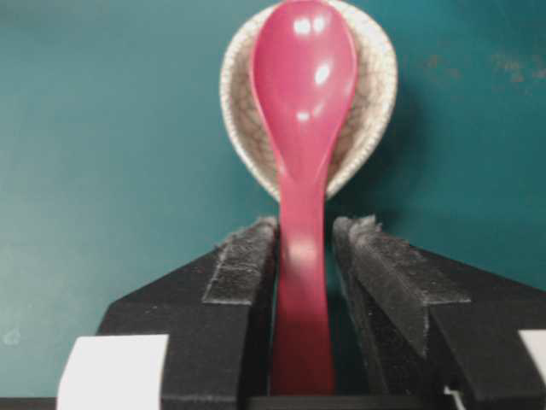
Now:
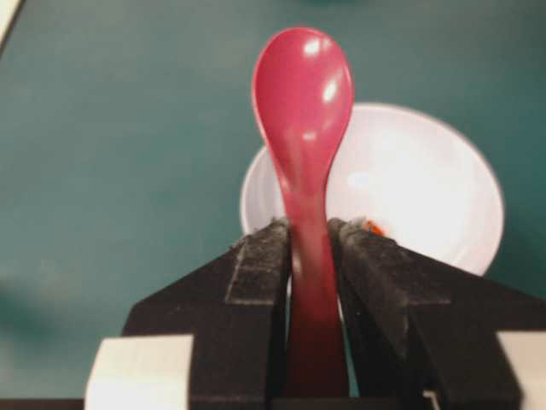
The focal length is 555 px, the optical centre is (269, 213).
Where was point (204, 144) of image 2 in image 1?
out of view
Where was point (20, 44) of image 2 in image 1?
out of view
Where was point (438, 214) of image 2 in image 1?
out of view
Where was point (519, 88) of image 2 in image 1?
out of view
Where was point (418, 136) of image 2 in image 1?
out of view
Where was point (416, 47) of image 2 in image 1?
out of view
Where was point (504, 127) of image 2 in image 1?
out of view
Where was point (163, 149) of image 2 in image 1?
out of view
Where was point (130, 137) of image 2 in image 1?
out of view
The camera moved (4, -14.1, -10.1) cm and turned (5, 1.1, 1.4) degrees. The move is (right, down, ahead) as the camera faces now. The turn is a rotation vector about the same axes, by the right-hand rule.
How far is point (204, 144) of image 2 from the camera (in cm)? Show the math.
Same point in image 1: out of view, so can't triangulate
Depth by eye ≈ 44.4 cm
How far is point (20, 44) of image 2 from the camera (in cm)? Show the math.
Same point in image 1: out of view, so can't triangulate
Depth by eye ≈ 52.8 cm
